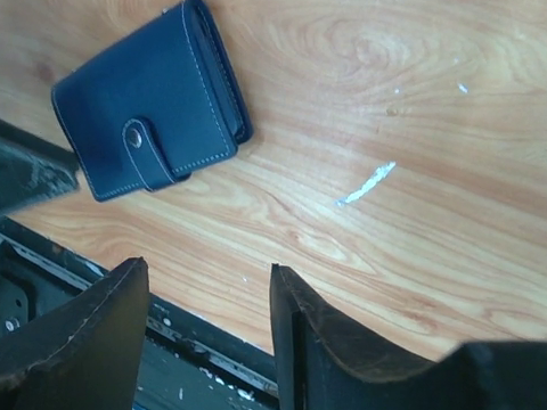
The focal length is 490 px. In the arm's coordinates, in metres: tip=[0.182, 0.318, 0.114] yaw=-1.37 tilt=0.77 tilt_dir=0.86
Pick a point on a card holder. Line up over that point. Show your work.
Card holder: at (148, 106)
Spot straight below the gripper: (323, 196)
Error right in the picture ~ -0.086 m
Error up in the picture ~ 0.041 m
Picture right, in the arm's axes = (cos(yaw), sin(yaw)) = (cos(-1.37), sin(-1.37)) = (0.199, -0.980)
Picture up, in the arm's axes = (-sin(yaw), cos(yaw)) = (0.980, 0.199)
Move = error right * picture right + error up * picture up = -0.086 * (0.199, -0.980) + 0.041 * (0.980, 0.199) = (0.023, 0.092) m
New position = tip + move = (0.182, 0.318) + (0.023, 0.092) = (0.205, 0.410) m
Distance to move = sqrt(0.023**2 + 0.092**2) = 0.095 m
Already lined up (within 0.02 m)? 0.095 >= 0.02, so no
